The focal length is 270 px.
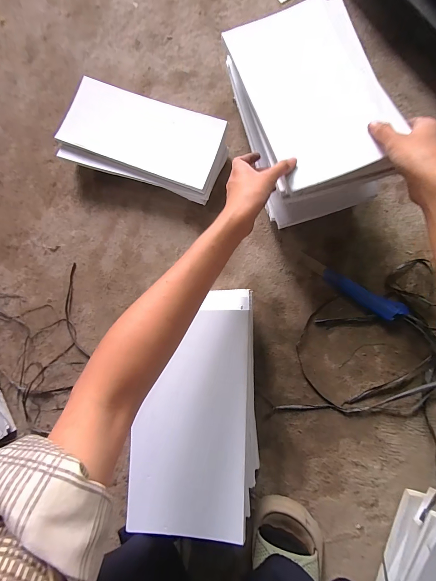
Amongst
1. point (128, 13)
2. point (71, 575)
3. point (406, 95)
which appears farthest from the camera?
point (128, 13)

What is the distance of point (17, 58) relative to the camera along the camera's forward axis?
0.56m

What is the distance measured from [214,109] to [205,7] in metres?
0.21

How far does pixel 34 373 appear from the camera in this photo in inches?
20.06

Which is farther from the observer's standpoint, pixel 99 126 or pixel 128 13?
pixel 128 13

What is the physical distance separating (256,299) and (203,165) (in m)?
0.24

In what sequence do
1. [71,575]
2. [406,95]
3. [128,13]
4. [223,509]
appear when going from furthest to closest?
1. [128,13]
2. [406,95]
3. [223,509]
4. [71,575]

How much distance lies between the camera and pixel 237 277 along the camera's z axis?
470 mm

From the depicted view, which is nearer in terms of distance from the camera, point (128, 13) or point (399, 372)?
point (399, 372)

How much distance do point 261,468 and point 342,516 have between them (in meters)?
0.14

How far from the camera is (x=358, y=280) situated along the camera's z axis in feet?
1.45

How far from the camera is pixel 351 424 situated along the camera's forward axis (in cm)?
43.0

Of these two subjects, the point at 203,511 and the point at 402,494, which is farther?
the point at 402,494

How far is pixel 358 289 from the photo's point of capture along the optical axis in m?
0.43

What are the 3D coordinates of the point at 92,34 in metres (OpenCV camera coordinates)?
(-0.253, -0.517, 0.549)

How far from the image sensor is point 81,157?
18.80 inches

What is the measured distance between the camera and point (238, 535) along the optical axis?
32.9 cm

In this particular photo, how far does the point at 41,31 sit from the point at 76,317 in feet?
1.96

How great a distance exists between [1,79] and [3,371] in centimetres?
60.0

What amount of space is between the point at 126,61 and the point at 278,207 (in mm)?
441

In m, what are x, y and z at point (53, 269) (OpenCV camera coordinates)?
(-0.315, -0.040, 0.520)

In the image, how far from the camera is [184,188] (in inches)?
18.12

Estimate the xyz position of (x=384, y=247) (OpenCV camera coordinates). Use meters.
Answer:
(0.271, -0.070, 0.442)
